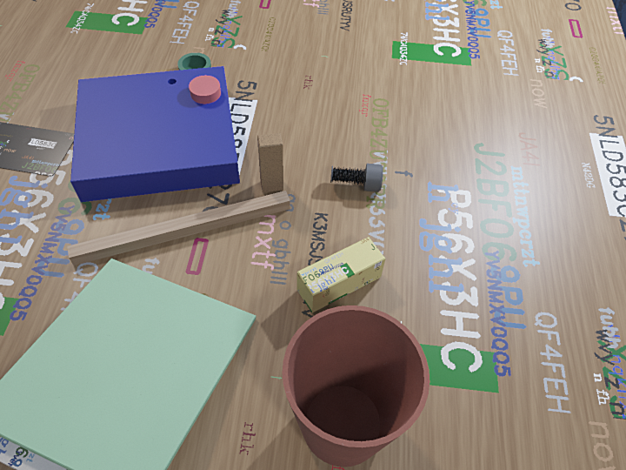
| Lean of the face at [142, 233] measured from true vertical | 88° |
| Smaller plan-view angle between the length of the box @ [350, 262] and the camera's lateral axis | 31° |
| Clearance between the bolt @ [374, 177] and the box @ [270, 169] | 4.2 centimetres |
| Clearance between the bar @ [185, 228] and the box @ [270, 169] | 1.0 centimetres |
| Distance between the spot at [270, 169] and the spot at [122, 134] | 14.0 centimetres |
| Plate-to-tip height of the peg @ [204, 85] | 1.0 centimetres |
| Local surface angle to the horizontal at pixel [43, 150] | 0° |
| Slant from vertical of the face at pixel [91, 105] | 90° |
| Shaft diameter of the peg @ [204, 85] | 2.9 centimetres |
